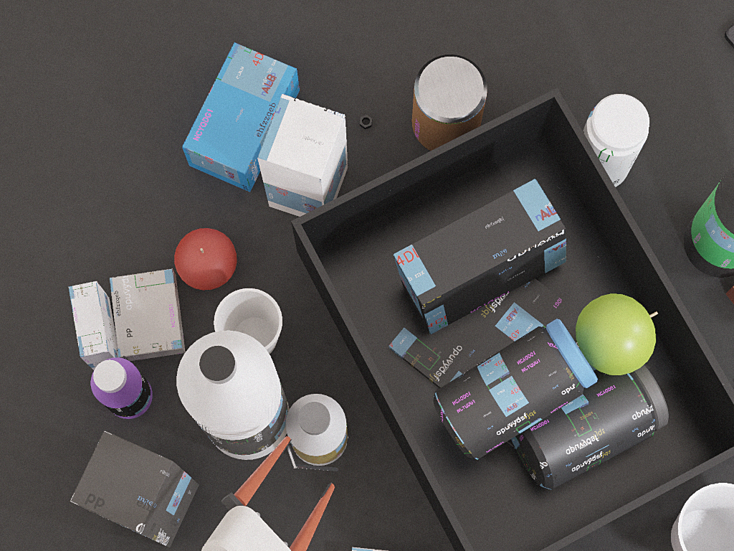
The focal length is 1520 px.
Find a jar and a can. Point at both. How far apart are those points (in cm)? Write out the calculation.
Jar: at (513, 389), depth ≈ 141.5 cm
Can: at (447, 100), depth ≈ 153.6 cm
Difference in the image plane ≈ 28.9 cm
Depth difference = 153.6 - 141.5 = 12.1 cm
Straight-line distance = √(difference in the image plane² + depth difference²) = √(28.9² + 12.1²) = 31.3 cm
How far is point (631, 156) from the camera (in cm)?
152.0
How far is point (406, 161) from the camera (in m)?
1.637
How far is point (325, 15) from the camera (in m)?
1.677
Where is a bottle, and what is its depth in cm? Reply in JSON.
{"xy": [317, 429], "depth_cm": 142.9}
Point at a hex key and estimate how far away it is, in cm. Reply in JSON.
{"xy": [307, 466], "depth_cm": 136.1}
